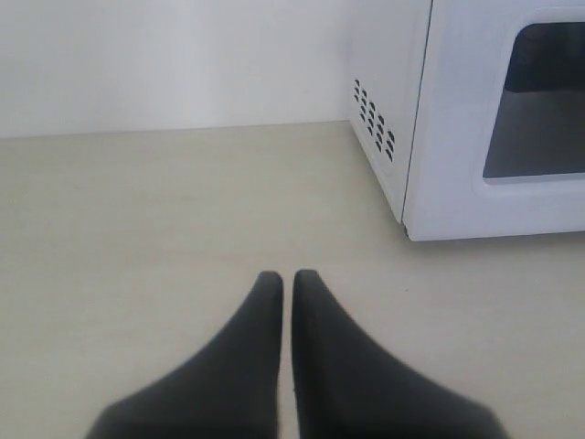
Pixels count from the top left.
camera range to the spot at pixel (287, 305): 104 mm
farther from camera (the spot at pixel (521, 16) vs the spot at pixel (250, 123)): the spot at pixel (250, 123)
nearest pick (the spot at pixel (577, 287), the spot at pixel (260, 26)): the spot at pixel (577, 287)
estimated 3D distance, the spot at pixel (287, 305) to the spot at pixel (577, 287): 240 mm
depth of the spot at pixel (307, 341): 88 mm
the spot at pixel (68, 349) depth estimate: 247 mm
